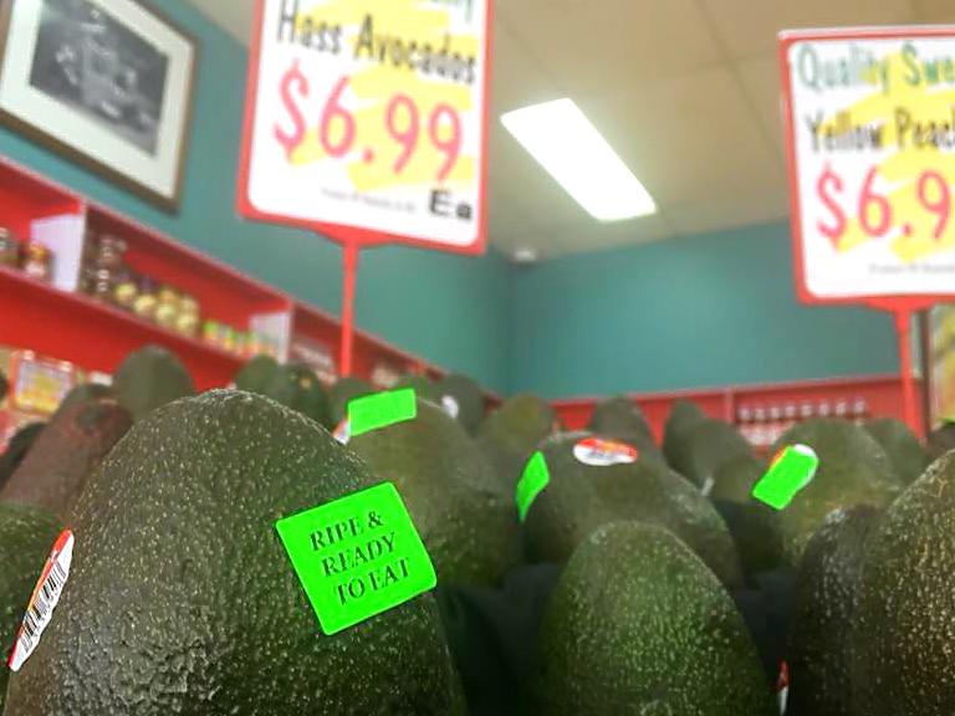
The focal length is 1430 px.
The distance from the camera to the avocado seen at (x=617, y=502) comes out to 57cm.
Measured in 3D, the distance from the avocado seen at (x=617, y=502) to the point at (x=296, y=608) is 15cm.
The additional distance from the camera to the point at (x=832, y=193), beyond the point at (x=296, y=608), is 29cm.
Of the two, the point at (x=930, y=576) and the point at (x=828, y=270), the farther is the point at (x=828, y=270).
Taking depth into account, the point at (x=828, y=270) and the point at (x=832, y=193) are 4cm apart.
